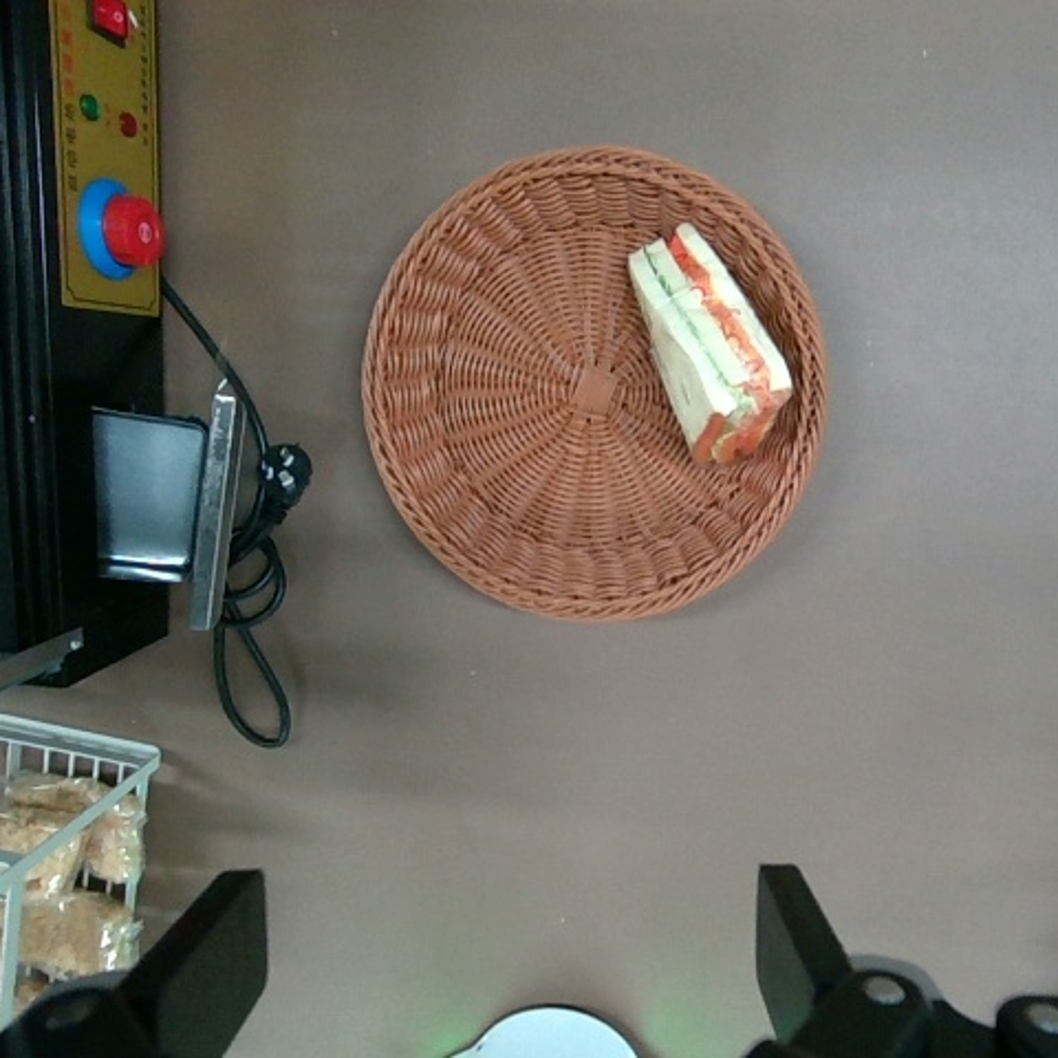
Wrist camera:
Suppose the length of the basket near <530, 452> minus the length of the sandwich near <721, 364> came out above zero. Must something have gone wrong? -> no
To tow the sandwich near <721, 364> closer to the centre of the photo, which side of it should the rope be tied to, left or right? -> left
When packing a bag, which of the sandwich near <721, 364> or the basket near <530, 452> is the bulkier item to fit in? -> the basket
